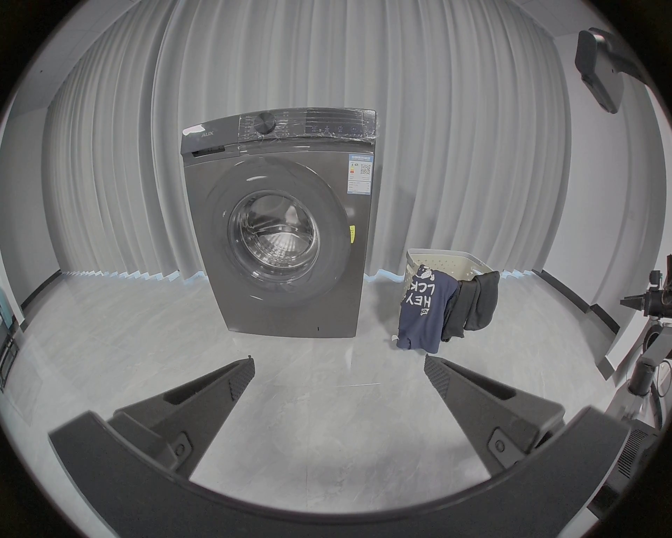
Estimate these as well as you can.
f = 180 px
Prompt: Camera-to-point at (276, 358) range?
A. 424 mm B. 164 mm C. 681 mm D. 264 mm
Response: C.

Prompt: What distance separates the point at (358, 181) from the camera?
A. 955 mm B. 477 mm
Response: B.

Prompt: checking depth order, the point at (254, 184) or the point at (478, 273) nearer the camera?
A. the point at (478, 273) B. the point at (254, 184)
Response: B.

